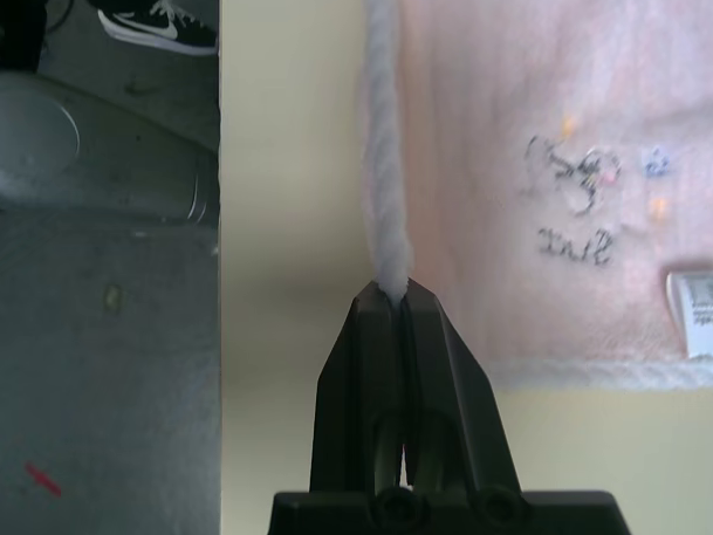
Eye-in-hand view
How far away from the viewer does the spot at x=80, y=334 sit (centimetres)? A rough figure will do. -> It's about 99 centimetres away.
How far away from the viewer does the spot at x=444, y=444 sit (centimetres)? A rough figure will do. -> Approximately 8 centimetres.
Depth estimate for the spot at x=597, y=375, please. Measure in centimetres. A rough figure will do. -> About 18 centimetres.
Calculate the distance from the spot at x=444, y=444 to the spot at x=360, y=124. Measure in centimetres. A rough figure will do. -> It comes to 14 centimetres.
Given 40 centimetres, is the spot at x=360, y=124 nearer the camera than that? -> Yes.
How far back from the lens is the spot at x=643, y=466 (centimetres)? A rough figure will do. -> 18 centimetres.
